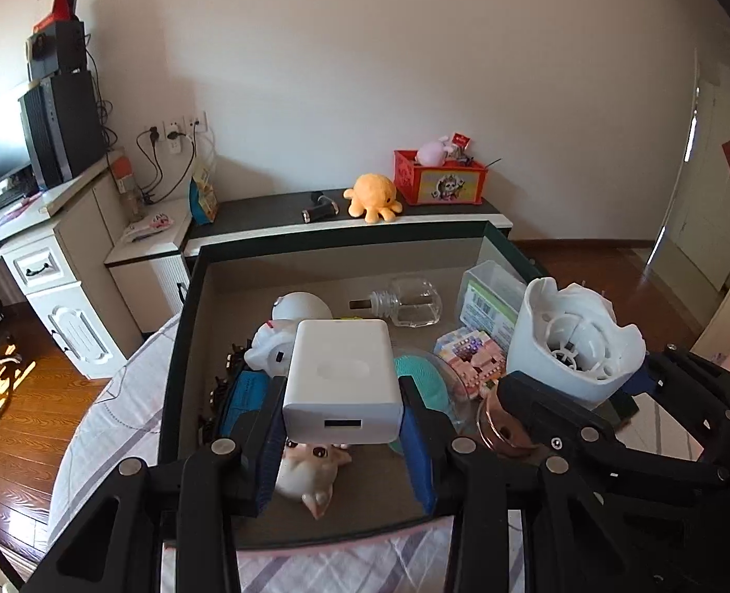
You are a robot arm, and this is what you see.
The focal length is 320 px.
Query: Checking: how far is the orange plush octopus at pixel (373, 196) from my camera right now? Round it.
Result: It's roughly 41 in from the lens.
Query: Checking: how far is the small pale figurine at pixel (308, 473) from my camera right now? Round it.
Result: It's roughly 6 in from the lens.
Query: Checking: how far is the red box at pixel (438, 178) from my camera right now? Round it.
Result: It's roughly 44 in from the lens.
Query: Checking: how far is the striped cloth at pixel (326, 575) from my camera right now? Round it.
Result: It's roughly 5 in from the lens.
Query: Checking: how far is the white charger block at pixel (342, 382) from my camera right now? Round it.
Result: It's roughly 4 in from the lens.
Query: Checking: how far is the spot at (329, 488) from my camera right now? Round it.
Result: It's roughly 6 in from the lens.
